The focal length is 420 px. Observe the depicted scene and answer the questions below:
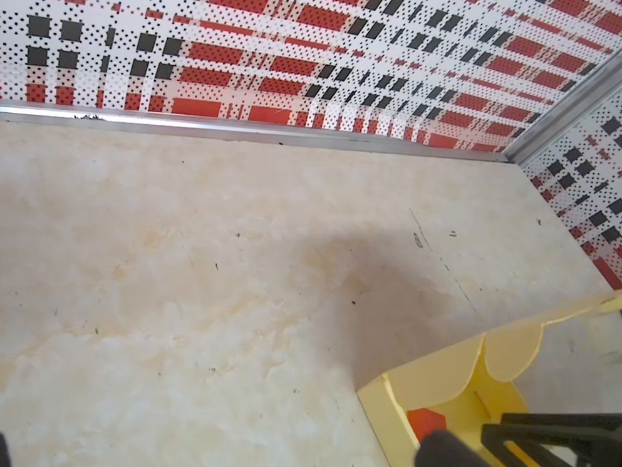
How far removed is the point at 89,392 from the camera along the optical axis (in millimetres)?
287

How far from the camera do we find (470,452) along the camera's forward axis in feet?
0.318

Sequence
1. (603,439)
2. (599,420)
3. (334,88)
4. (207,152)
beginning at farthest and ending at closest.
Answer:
(334,88) > (207,152) > (599,420) > (603,439)

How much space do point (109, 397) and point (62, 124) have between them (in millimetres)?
269

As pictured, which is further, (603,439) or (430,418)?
(430,418)

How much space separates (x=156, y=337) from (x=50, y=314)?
87mm

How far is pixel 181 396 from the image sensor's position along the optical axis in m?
0.324

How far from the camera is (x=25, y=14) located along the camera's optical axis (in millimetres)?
344

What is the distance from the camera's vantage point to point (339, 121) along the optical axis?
68.9cm

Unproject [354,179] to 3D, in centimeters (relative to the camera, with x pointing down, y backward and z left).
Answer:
(-7.0, -60.7, -5.2)

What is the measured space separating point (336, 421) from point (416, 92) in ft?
1.651

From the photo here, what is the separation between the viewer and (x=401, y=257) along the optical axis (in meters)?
0.565

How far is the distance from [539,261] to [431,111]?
268 millimetres

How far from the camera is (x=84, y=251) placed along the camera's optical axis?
338 mm

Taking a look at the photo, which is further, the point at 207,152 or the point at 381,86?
the point at 381,86

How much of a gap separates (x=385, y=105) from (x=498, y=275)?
0.282 metres

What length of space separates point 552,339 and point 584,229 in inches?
13.39

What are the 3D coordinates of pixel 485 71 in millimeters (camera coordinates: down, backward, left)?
(-240, -735, -261)

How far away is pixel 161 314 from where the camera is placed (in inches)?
13.74

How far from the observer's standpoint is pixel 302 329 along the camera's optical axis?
0.424 meters

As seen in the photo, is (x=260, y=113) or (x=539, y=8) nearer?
(x=260, y=113)

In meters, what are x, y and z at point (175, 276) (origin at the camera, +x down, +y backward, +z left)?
(0.038, -0.375, 0.126)

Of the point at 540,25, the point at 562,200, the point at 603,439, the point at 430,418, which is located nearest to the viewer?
the point at 603,439
